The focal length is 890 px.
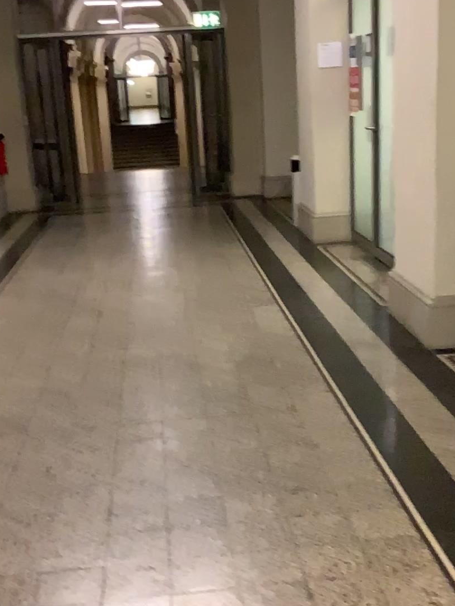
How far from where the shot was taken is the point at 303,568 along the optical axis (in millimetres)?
2689

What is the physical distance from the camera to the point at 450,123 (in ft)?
15.0

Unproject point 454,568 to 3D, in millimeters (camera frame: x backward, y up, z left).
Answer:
(-2622, -784, -670)

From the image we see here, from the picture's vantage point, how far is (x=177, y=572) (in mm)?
2704

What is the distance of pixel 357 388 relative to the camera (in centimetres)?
419

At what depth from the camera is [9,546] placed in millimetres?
2917

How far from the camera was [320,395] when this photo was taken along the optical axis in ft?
13.6

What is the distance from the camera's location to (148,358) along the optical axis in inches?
190

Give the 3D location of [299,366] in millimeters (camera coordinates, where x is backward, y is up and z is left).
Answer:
(-4550, -326, -366)

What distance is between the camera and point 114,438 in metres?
3.78

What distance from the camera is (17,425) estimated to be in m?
3.97
